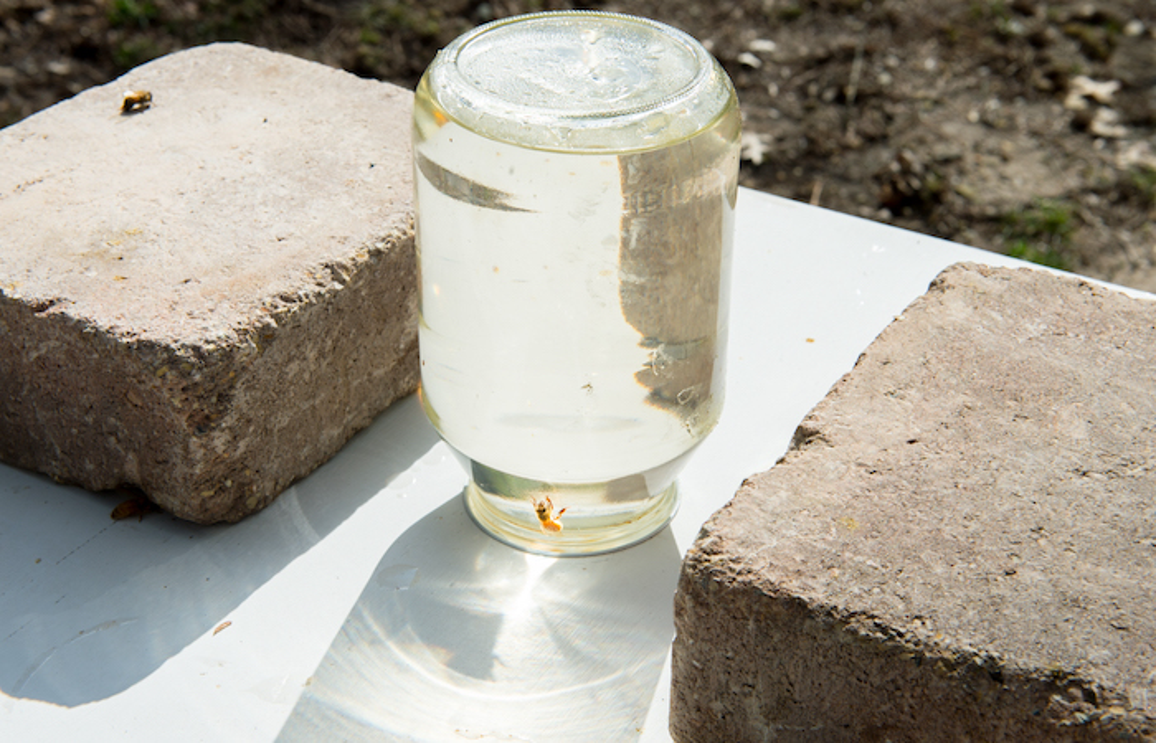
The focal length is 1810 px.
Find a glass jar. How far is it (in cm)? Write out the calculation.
Position in the image: (572, 269)
Edges: (572, 552), (577, 12)
Apparent span = √((577 − 572)² + (552 − 12)²) = 540 px
Actual span ≈ 17.0 cm
Distance from the camera = focal length × actual span / apparent span = 1810 × 17.0 / 540 = 57.0 cm
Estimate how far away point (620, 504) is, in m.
0.62
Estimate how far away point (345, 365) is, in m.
0.66
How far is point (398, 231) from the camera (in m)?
0.66
